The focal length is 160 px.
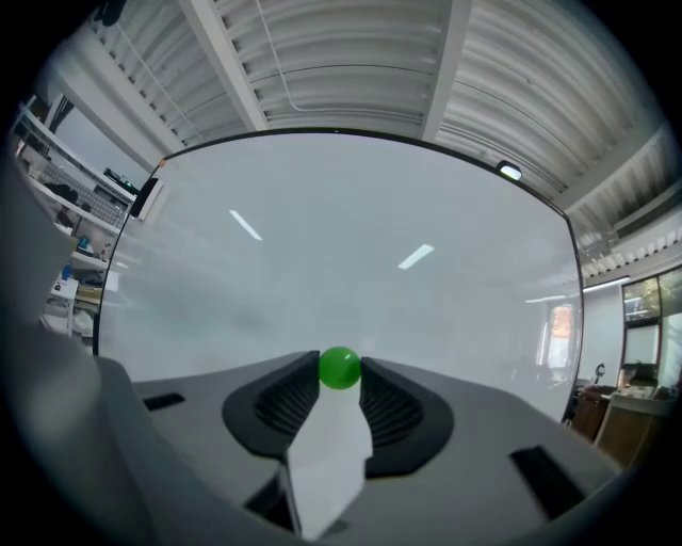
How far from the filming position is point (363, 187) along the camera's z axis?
7.78 inches

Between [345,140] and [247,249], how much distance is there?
0.24 m

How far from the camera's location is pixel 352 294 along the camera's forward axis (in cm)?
16.3

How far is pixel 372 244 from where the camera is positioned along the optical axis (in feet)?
0.58

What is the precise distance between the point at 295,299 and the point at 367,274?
80mm

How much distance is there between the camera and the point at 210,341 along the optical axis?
0.16 metres

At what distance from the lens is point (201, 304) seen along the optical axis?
0.17 meters

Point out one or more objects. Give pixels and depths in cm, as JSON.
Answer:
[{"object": "green magnet", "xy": [341, 366], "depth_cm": 9.8}]

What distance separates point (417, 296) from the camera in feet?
0.52

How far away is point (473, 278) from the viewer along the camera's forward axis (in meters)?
0.16

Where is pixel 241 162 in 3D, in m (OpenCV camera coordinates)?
(-0.181, -0.202, 0.236)

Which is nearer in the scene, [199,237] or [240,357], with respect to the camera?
[240,357]

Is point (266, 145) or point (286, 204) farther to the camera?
point (266, 145)

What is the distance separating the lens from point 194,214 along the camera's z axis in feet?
0.70

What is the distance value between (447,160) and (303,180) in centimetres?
23.7

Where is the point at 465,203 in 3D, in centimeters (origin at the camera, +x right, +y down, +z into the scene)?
(17.7, -9.7, 18.3)

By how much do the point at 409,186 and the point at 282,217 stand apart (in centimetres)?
17.5

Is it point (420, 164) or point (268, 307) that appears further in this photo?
point (420, 164)
